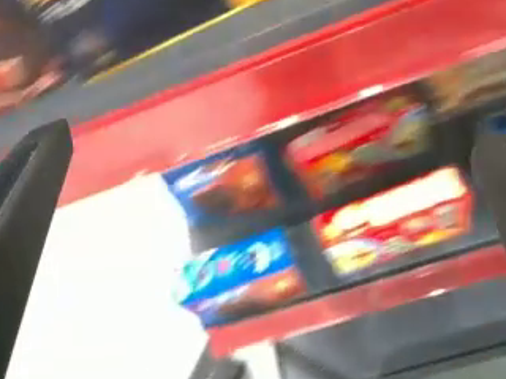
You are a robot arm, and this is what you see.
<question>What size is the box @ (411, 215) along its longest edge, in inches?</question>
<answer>5.7 inches</answer>
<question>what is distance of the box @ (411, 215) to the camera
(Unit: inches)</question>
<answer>19.7 inches</answer>
